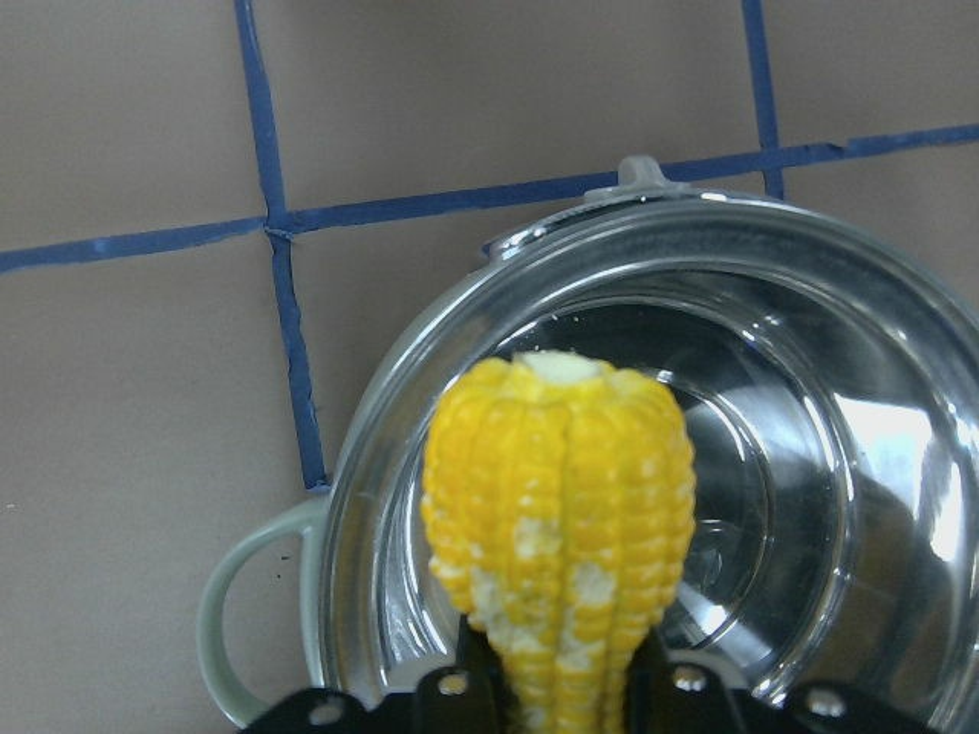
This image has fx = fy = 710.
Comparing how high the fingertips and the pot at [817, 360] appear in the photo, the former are lower.
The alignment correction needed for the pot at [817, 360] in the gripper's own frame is 11.1 cm right and 4.8 cm up.
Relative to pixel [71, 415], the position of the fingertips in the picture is lower.
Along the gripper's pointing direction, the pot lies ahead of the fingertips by 11.8 cm.
